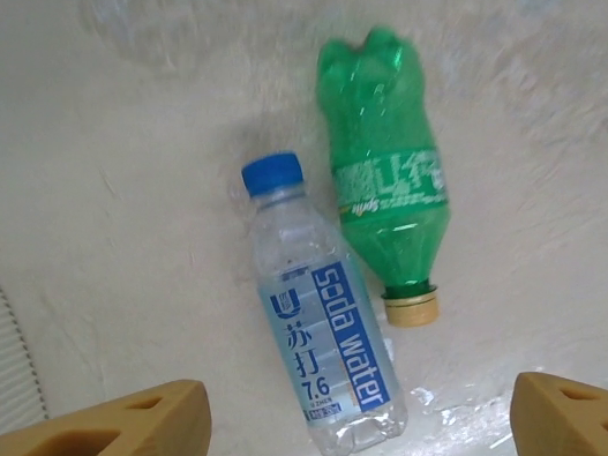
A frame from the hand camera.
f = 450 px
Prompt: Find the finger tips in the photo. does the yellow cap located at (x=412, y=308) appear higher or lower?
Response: higher

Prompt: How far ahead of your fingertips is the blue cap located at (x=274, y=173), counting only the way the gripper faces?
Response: about 15.8 cm

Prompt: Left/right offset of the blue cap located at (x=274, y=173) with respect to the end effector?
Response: 4.4 cm left

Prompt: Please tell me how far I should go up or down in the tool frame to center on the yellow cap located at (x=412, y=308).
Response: 7.3 cm down

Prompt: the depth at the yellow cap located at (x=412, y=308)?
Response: about 24.4 cm

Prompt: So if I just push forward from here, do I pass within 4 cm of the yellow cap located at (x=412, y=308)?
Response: no

